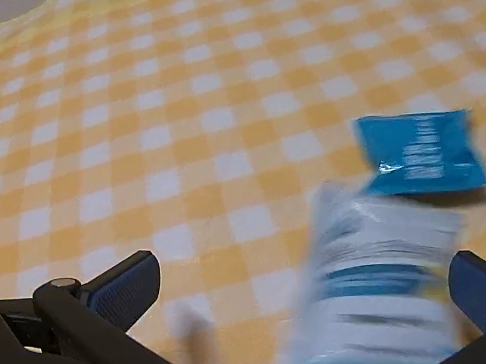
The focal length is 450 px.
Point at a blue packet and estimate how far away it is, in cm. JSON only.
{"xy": [417, 153], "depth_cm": 21.0}
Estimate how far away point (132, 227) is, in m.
0.207
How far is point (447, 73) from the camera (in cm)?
27.1
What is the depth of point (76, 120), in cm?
26.8
